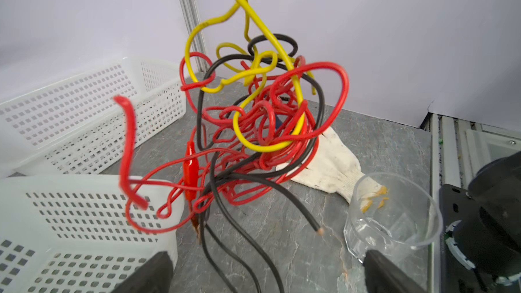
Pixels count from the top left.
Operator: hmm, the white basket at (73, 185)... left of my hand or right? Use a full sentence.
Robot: Horizontally, the white basket at (73, 185) is offset from the gripper to the left.
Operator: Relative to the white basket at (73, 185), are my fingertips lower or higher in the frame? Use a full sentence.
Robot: The fingertips are lower in the frame.
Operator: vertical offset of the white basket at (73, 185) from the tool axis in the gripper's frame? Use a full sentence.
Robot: For the arm to point straight at the white basket at (73, 185), its up/down shift in gripper coordinates is 47 millimeters down.
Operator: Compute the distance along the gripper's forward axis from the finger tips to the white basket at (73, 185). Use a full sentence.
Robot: The fingertips would draw level with the white basket at (73, 185) after a forward move of 129 millimeters.
